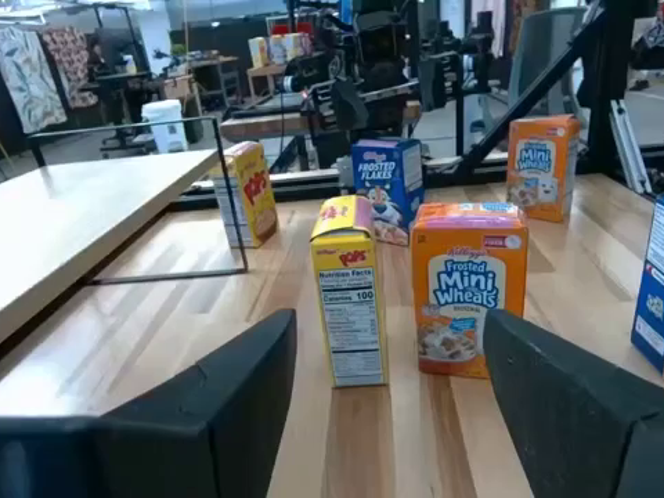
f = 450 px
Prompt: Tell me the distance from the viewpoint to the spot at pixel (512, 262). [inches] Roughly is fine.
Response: 11 in, roughly.

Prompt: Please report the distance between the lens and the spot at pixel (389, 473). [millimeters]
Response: The spot at pixel (389, 473) sits about 263 mm away.

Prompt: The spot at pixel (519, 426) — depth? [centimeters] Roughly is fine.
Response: 9 cm from the camera.

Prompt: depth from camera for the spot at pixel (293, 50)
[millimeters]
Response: Maybe 2051 mm.

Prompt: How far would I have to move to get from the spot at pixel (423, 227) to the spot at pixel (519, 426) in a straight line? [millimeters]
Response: Close to 205 mm.

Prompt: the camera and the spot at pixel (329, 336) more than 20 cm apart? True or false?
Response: True

